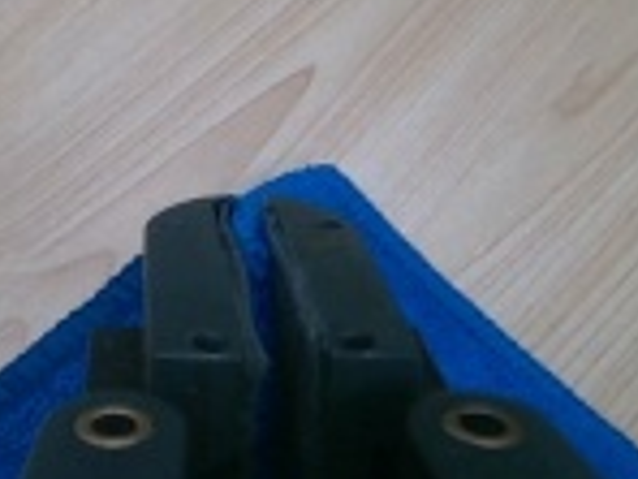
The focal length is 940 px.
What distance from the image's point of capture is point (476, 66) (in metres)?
0.251

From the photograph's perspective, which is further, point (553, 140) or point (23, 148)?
point (553, 140)

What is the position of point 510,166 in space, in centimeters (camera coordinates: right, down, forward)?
(4.5, -1.8, 23.8)

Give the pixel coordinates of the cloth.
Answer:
[502, 373]

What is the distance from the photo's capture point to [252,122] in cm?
22.9

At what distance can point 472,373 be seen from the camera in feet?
0.684

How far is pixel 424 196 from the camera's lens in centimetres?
22.9

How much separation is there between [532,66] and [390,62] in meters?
0.037

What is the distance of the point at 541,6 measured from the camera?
26.4cm

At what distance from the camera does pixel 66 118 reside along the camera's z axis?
0.218 meters

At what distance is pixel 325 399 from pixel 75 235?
0.137 m

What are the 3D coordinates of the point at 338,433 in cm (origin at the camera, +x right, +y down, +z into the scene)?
(0.1, 1.6, 8.1)

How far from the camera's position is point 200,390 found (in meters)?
0.081

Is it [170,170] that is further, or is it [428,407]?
[170,170]

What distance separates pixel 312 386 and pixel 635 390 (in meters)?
0.153

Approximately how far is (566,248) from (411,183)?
3.8cm

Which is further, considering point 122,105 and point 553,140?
point 553,140

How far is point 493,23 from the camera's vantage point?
0.258m
